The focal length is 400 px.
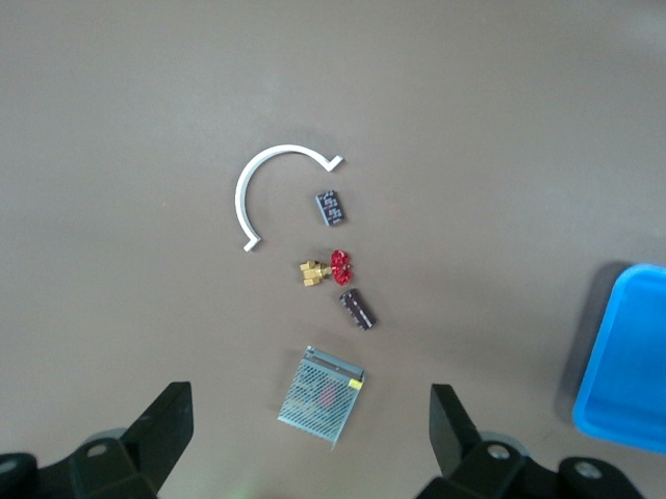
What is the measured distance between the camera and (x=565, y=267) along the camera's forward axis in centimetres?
59.3

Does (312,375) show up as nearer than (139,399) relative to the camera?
Yes

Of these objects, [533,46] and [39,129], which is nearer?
[533,46]

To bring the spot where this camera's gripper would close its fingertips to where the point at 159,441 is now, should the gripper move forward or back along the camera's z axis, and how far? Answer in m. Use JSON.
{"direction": "back", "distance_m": 0.040}

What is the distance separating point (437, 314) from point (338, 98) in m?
0.358

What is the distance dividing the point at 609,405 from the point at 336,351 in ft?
1.395

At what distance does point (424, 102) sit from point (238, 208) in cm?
31.2

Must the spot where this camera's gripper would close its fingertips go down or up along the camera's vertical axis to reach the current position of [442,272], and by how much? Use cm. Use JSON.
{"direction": "up", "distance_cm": 3.3}

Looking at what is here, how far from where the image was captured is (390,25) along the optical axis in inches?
22.48

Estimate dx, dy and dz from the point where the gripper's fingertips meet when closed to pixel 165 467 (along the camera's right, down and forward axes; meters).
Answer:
(-0.044, 0.006, -0.037)

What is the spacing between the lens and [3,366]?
70.3cm

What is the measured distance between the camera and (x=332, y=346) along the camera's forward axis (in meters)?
0.643

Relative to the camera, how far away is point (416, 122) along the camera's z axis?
1.921 ft

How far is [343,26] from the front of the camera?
0.577 m

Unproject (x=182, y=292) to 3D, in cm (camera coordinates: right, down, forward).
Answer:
(-25.0, 6.3, 65.5)

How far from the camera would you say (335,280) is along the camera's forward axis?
58.1 centimetres

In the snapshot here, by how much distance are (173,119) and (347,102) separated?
269mm

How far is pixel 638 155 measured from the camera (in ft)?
1.849

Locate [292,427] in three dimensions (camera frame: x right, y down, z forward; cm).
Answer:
(-7.2, 29.0, 66.9)

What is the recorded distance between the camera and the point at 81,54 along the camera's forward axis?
0.617 metres

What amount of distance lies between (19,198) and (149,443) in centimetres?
73.0

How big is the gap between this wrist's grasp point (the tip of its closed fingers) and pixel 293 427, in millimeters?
556

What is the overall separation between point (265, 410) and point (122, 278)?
32.3 cm

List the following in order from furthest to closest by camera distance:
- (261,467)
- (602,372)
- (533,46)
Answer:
(261,467), (602,372), (533,46)

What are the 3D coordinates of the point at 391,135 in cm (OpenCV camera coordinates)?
(8.1, -17.4, 59.1)

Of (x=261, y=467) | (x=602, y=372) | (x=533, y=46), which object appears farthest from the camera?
(x=261, y=467)
